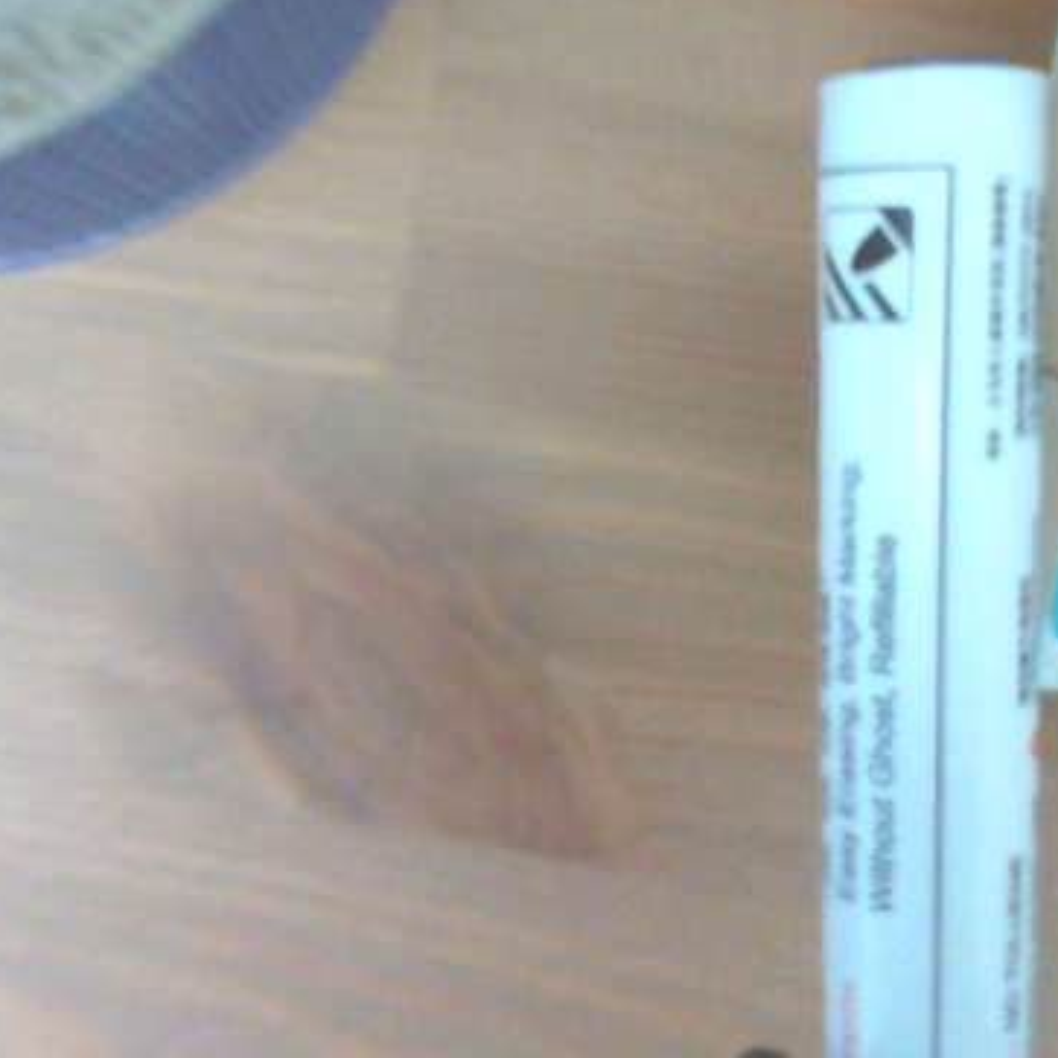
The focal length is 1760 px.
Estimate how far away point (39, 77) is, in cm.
10.4
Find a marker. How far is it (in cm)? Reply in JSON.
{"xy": [934, 537], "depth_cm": 12.7}
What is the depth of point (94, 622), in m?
0.18
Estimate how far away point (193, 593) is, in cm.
18.2
